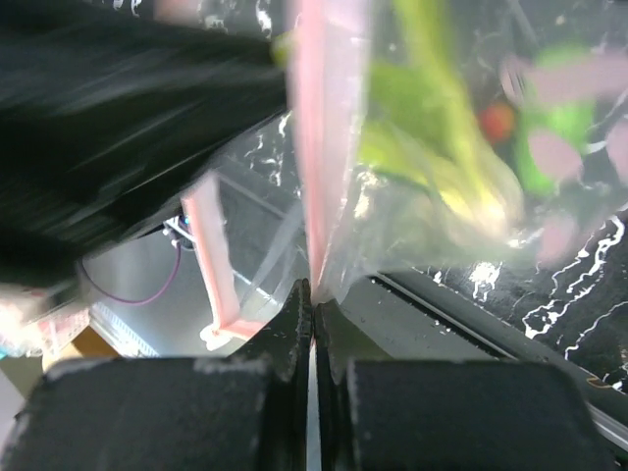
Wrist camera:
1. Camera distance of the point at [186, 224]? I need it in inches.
24.4 inches
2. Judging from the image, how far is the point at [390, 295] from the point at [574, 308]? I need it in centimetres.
18.5 centimetres
